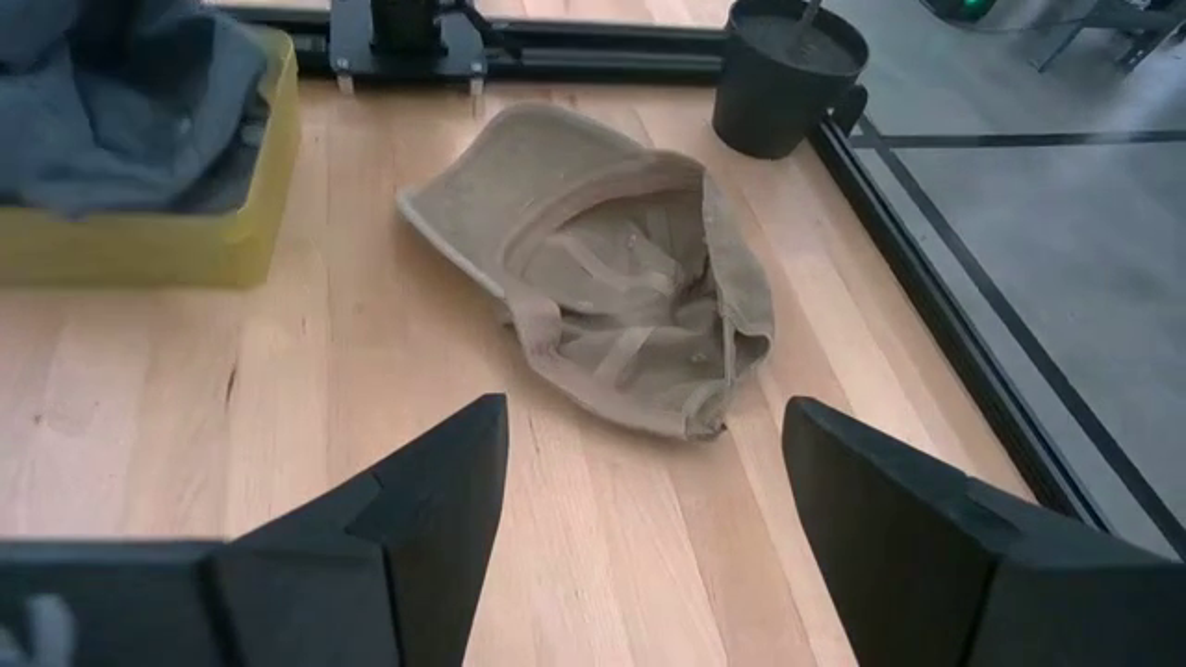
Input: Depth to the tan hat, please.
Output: About 17 in
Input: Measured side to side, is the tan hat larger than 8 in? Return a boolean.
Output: False
